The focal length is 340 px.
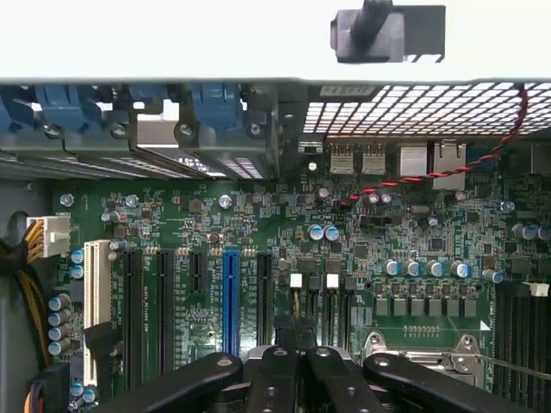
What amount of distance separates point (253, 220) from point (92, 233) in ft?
0.334

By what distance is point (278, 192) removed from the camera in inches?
8.18

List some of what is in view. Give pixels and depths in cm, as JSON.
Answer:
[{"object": "processor socket", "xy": [422, 353], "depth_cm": 20.2}, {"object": "motherboard", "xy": [258, 219], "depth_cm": 20.8}]

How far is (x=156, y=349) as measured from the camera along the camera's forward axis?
0.211m

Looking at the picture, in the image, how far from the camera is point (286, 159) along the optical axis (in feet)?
0.644

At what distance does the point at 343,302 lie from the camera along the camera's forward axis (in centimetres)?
20.5

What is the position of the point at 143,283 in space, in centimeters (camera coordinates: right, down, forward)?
(-8.2, 4.5, 21.1)

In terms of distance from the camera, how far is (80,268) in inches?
8.03

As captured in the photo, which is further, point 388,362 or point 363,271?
point 363,271

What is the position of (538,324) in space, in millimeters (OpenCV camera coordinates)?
(158, 68, 200)

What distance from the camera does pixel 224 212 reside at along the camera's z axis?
0.686 feet

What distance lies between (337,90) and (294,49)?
0.018 m

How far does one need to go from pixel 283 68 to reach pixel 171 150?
0.207 ft

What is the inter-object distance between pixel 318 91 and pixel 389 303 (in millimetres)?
166

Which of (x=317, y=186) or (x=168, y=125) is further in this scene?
(x=317, y=186)

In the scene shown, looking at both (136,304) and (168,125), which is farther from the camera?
(136,304)

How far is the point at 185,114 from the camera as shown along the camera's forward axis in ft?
0.323

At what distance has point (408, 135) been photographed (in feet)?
0.553
